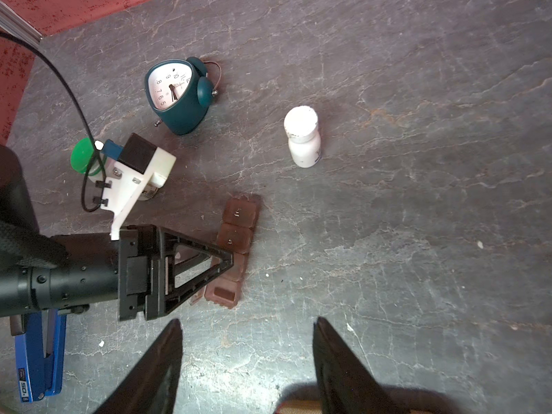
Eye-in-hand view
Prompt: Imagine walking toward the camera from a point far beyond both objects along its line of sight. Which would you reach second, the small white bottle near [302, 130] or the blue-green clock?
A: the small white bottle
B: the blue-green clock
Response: A: the small white bottle

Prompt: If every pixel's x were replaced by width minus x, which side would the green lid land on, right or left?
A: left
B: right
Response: B: right

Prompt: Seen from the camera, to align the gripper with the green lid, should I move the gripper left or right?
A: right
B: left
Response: B: left

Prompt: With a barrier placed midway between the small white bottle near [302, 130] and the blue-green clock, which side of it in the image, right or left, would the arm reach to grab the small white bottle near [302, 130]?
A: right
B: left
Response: A: right

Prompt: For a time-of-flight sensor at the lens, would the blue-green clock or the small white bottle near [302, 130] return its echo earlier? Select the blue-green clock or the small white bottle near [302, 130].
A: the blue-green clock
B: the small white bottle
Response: B: the small white bottle

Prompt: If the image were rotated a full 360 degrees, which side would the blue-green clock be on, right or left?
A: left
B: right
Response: A: left

